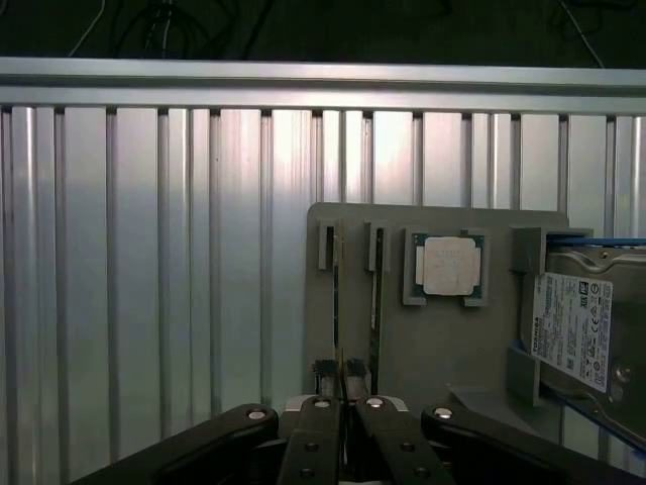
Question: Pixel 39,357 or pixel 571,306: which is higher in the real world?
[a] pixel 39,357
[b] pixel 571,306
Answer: [b] pixel 571,306

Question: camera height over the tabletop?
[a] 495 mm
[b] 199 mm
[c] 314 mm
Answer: [c] 314 mm

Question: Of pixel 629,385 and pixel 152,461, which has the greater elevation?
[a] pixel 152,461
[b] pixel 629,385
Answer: [a] pixel 152,461

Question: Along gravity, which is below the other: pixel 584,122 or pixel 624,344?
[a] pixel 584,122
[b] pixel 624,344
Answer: [a] pixel 584,122

